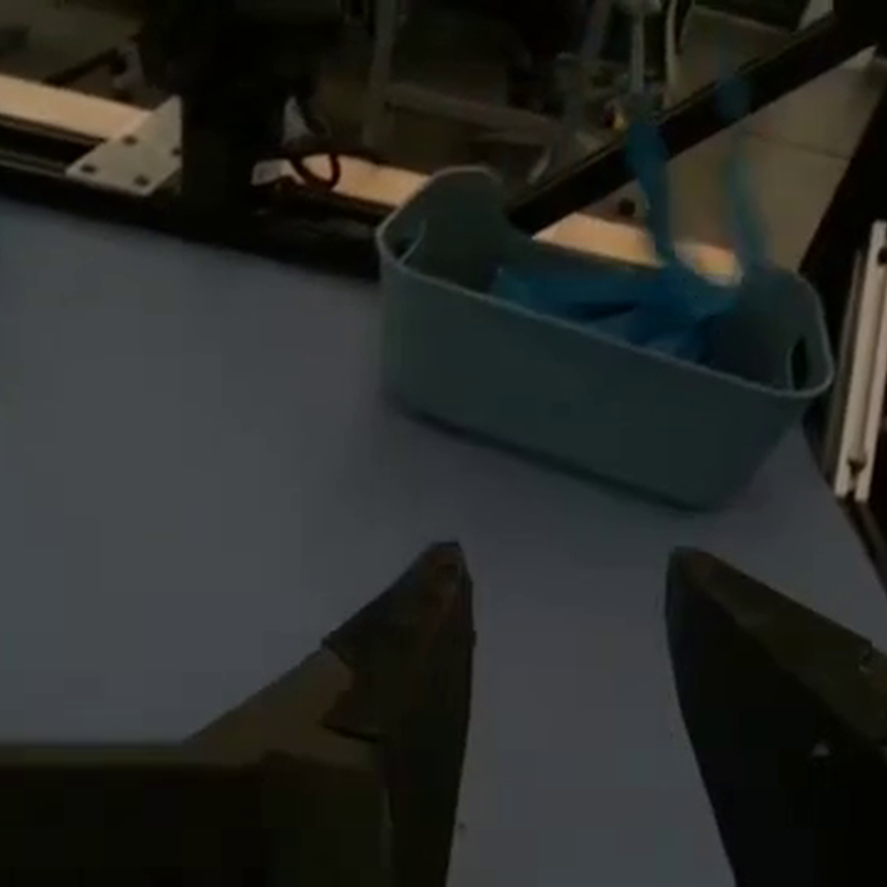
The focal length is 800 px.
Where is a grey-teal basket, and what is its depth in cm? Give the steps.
Location: (659, 422)
Endpoints: (383, 271), (801, 411)
Size in the image = sqrt((801 - 383)^2 + (411 - 271)^2) = 441 px
Real size: about 18.1 cm
Depth = focal length * real size / size in the image = 800 * 18.1 / 441 = 32.8 cm
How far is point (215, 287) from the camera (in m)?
0.432
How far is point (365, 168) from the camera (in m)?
0.565
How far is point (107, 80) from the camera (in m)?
2.802
